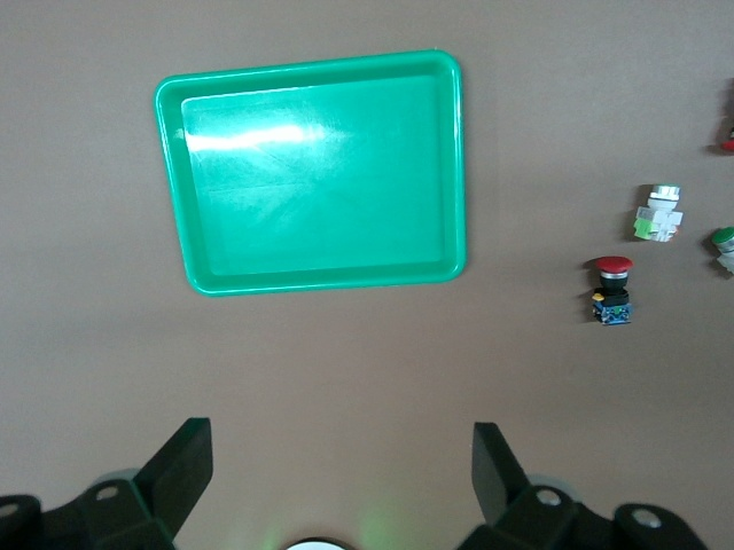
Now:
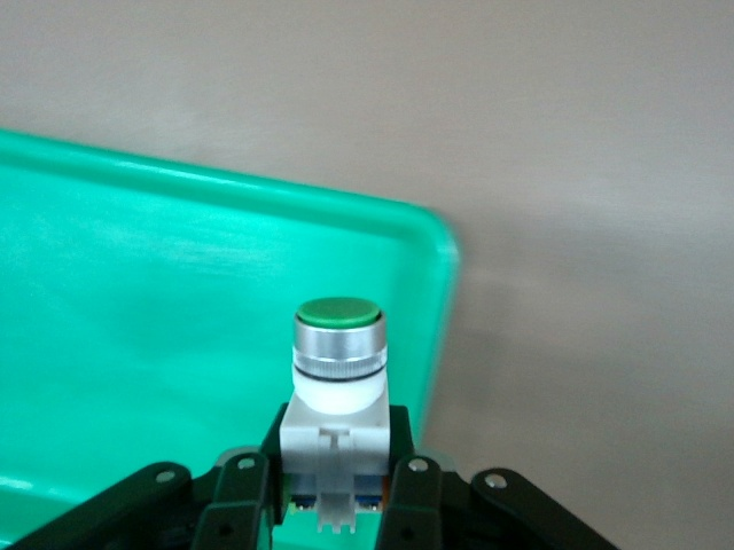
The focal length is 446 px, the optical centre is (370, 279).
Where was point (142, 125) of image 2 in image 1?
[291, 49]
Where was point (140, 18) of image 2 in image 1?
out of view
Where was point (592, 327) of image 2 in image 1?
[546, 93]
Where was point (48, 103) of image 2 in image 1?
[243, 52]
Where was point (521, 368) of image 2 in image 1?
[514, 127]
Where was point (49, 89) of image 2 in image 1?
[242, 45]
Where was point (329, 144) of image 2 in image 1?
[386, 32]
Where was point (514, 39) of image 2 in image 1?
out of view
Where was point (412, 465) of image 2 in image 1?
on the gripper
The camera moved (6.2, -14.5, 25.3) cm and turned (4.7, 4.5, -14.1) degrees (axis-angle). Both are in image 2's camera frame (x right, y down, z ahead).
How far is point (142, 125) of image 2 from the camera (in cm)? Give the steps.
Match in image 1: (291, 49)
Lens distortion: small
With the camera's turn undone = (291, 49) rotated by (-4.7, -4.5, 14.1) degrees = (311, 75)
Disparity in x = 311 - 142 = 169 px
Pixels from centre = 311 - 370 = -59 px
Depth = (focal length * move right - pixels from centre * move ahead) / disparity = (446 * 6.2 - (-59) * 25.3) / 169 = (2765.2 - (-1492.7)) / 169 = 4257.9 / 169 = 25.2 cm
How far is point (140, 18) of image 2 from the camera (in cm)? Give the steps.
Match in image 1: out of view, so can't triangulate
Depth by eye ~ 23.9 cm
